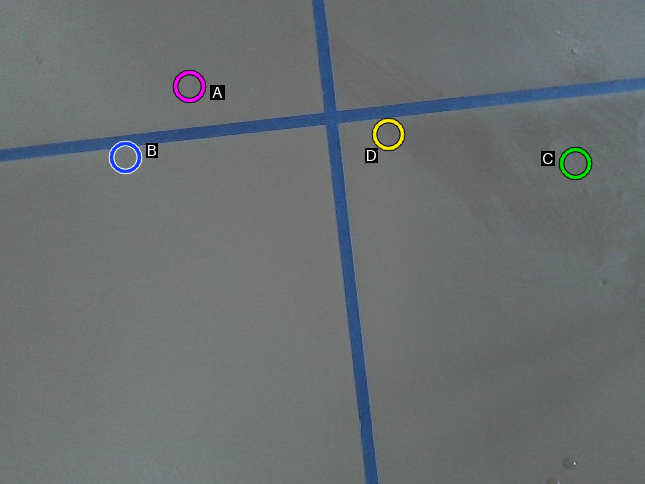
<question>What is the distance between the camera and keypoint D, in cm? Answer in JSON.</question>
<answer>{"estimate_cm": 38.6}</answer>
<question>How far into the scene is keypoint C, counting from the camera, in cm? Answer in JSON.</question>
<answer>{"estimate_cm": 38.5}</answer>
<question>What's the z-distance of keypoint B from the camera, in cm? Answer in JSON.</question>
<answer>{"estimate_cm": 38.7}</answer>
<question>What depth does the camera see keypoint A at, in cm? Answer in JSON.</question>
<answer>{"estimate_cm": 38.7}</answer>
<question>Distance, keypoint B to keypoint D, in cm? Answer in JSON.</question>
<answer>{"estimate_cm": 21.8}</answer>
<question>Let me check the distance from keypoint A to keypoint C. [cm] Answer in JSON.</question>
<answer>{"estimate_cm": 32.4}</answer>
